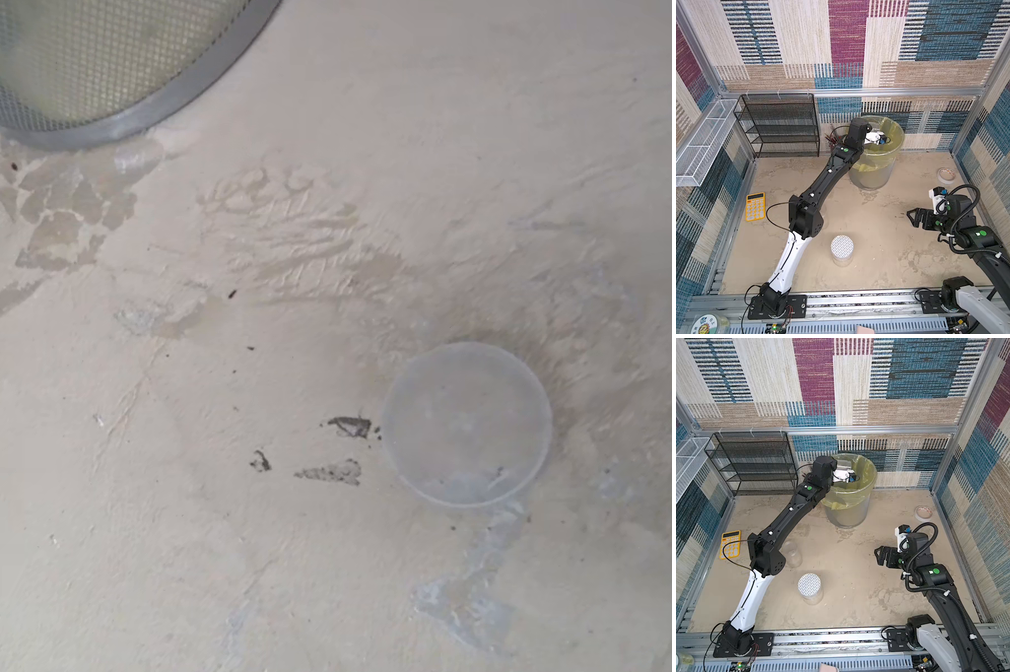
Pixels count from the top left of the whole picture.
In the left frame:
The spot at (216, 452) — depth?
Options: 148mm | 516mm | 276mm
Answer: 276mm
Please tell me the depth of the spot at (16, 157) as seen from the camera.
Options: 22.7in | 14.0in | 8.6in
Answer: 14.0in
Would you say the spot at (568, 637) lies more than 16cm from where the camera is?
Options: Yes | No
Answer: Yes
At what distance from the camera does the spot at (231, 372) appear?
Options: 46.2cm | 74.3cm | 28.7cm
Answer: 28.7cm
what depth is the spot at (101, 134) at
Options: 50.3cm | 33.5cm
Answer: 33.5cm
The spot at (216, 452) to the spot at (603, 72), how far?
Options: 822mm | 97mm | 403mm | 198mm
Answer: 198mm
